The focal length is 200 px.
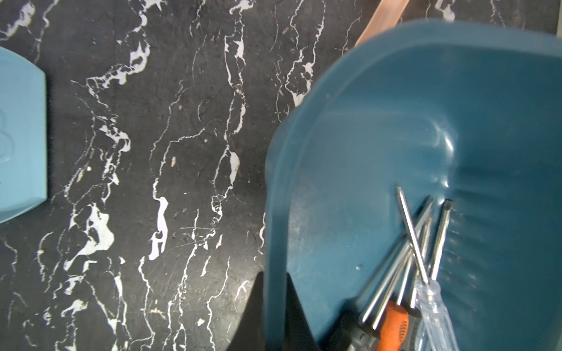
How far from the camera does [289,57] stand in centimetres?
18.4

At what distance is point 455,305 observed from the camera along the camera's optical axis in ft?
0.490

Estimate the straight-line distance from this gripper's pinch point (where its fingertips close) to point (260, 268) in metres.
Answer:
0.089

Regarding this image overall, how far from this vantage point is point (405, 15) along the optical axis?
187 millimetres

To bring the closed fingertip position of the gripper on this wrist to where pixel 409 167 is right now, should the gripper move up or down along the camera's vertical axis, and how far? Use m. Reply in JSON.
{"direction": "up", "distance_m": 0.054}

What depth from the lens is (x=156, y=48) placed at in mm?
181

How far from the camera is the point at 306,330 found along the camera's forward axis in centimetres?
6.3

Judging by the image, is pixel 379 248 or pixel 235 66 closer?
pixel 379 248

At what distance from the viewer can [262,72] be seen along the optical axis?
183mm

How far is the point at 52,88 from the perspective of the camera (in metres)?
0.176

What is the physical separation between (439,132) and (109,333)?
1.019 ft

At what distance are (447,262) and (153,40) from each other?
0.307 metres

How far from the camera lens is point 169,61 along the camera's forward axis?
181 mm

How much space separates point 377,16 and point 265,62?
10.3 centimetres

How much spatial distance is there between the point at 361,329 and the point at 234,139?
17.8 cm

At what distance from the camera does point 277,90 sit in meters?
0.183

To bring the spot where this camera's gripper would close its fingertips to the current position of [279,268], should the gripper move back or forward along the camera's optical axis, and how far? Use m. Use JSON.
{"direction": "back", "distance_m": 0.032}

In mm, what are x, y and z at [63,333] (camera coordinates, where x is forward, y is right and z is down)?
(170, -185, 132)

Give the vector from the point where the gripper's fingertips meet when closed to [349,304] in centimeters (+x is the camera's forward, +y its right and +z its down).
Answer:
(6.6, 6.0, 5.2)

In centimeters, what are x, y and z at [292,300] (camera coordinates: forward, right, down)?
(7.4, 0.6, 4.5)

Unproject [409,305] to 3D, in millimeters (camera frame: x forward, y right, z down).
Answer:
(158, 106, 100)

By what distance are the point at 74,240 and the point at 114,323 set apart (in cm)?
7.6

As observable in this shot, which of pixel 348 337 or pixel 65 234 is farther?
pixel 65 234

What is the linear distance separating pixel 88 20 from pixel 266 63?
0.167 m

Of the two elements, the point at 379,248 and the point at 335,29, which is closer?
the point at 379,248
